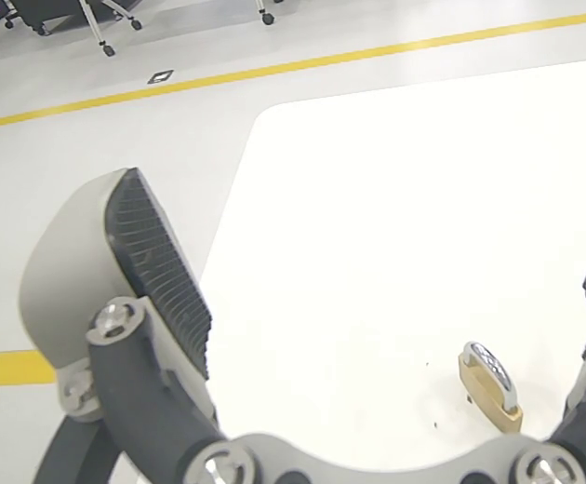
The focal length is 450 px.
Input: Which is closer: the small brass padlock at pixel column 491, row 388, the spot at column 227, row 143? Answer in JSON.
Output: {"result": "small brass padlock at pixel column 491, row 388"}
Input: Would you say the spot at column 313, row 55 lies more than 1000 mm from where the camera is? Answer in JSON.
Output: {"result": true}
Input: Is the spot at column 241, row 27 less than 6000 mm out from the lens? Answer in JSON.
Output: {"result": true}
